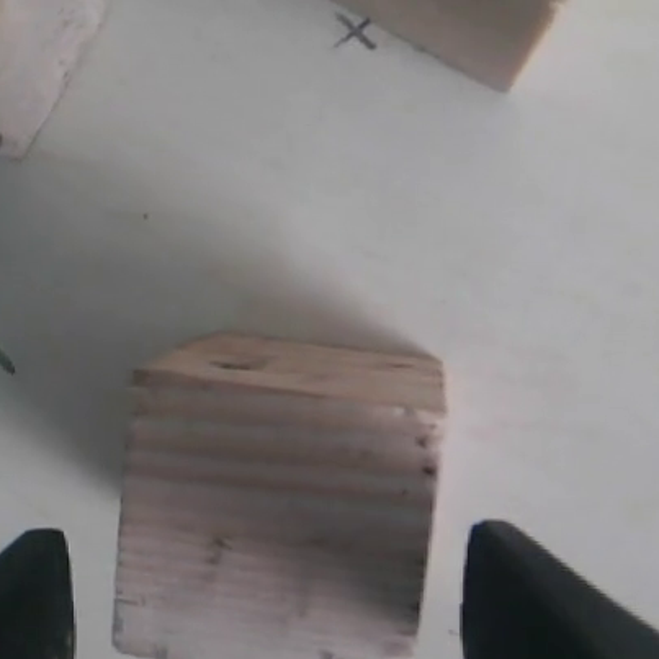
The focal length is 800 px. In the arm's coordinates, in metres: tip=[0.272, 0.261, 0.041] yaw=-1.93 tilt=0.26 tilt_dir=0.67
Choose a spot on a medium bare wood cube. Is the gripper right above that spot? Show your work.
Medium bare wood cube: pixel (277, 524)
Going straight down, the gripper lands at: (277, 560)
Offset right in the image: about 0.000 m
Offset up in the image: about 0.006 m
Image right, in the arm's axes = (cos(yaw), sin(yaw)) = (cos(-1.93), sin(-1.93)) = (-0.352, -0.936)
Image up, in the arm's axes = (-sin(yaw), cos(yaw)) = (0.936, -0.352)
Move = offset right * image right + offset up * image up = 0.000 * (-0.352, -0.936) + 0.006 * (0.936, -0.352) = (0.006, -0.002) m
Target = tip + move = (0.272, 0.261) + (0.006, -0.002) = (0.278, 0.259) m
Distance to move = sqrt(0.006^2 + (-0.002)^2) = 0.006 m
Lined up (within 0.02 m)? 0.006 < 0.02, so yes
